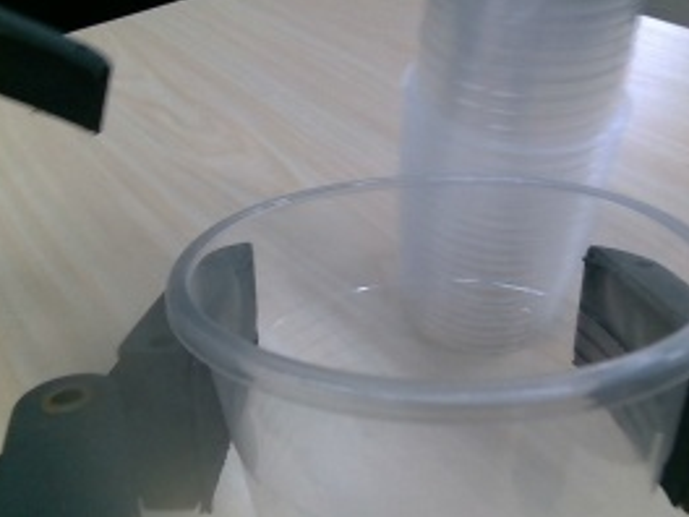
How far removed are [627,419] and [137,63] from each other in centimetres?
41.6

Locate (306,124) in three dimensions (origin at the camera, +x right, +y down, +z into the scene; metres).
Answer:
(-0.022, -0.080, 0.338)

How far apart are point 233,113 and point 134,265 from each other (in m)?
0.134

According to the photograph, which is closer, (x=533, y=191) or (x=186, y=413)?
(x=186, y=413)

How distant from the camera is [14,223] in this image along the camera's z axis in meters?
0.282

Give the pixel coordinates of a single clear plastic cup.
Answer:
(455, 379)

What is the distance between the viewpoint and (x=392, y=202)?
166mm

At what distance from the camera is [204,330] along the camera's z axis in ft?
0.246

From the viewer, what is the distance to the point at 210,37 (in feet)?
1.424

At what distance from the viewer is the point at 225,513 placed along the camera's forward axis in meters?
0.176

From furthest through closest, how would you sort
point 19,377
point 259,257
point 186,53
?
1. point 186,53
2. point 19,377
3. point 259,257

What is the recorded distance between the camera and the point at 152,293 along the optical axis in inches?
9.61

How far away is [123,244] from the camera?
26.8 centimetres

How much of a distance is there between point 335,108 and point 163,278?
0.160m

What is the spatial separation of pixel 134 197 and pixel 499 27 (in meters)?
0.214

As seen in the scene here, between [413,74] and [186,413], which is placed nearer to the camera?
[186,413]

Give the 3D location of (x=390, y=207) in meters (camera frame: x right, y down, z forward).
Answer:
(0.014, -0.015, 0.166)

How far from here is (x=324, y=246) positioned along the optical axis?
0.162 metres
